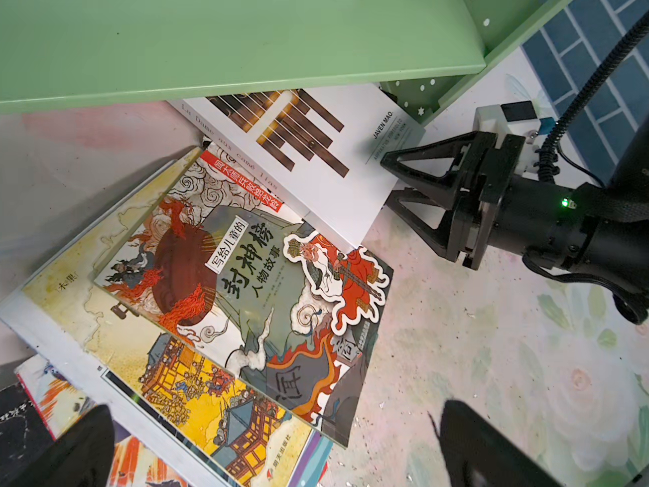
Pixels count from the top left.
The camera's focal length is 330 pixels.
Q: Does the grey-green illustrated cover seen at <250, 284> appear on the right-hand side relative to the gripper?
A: No.
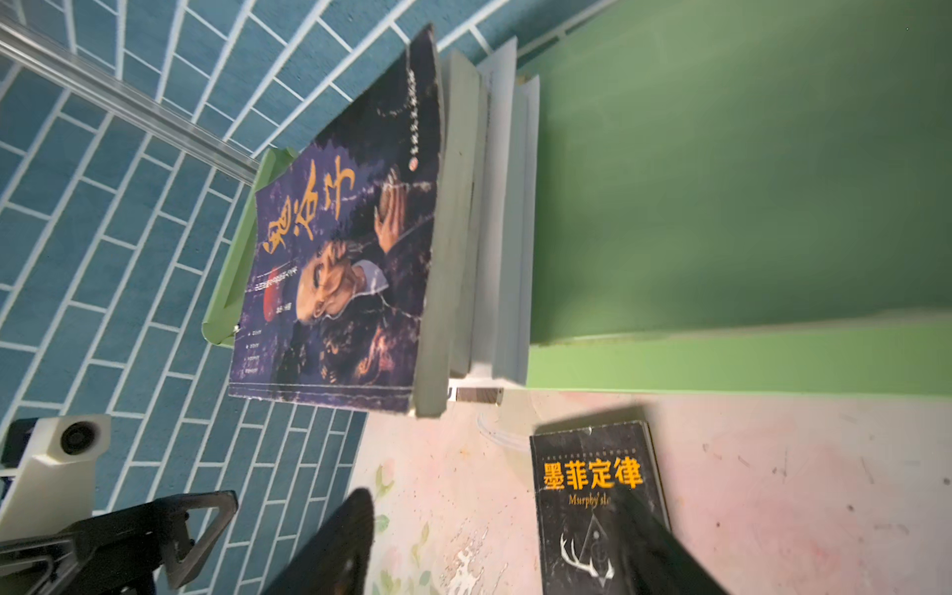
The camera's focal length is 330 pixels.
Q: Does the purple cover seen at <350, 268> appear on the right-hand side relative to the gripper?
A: No.
